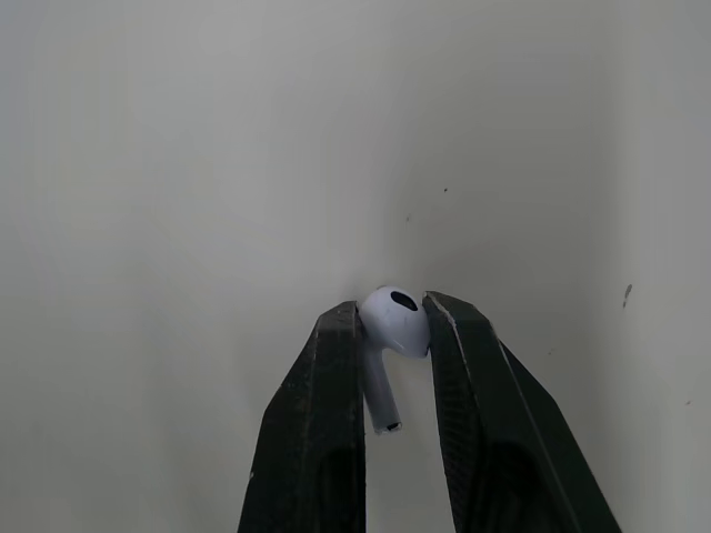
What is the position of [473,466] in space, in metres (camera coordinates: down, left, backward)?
(0.029, -0.017, -0.063)

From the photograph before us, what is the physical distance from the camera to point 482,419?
0.061 m

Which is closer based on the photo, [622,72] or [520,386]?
[520,386]

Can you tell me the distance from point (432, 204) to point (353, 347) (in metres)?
0.047

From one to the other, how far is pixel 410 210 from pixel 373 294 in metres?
0.025

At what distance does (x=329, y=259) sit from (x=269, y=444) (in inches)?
2.16

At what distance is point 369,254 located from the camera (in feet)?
0.358

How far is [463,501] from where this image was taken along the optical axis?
6.7 cm

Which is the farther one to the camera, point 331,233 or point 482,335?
point 331,233

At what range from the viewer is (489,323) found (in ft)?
0.255

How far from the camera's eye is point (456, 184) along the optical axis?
0.106 m

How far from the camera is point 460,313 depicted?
8.1 centimetres

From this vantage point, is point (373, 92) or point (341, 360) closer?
point (341, 360)

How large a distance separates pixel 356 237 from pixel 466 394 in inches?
2.07

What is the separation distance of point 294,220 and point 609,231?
0.080 meters

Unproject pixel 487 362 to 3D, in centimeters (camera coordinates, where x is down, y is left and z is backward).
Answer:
(1.5, -2.1, -6.9)

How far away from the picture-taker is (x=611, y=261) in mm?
111

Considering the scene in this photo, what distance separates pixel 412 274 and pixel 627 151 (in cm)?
6.2

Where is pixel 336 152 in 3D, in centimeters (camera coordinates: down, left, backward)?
(-2.8, 0.5, -10.4)

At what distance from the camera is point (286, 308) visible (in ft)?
0.367

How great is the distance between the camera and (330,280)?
111mm
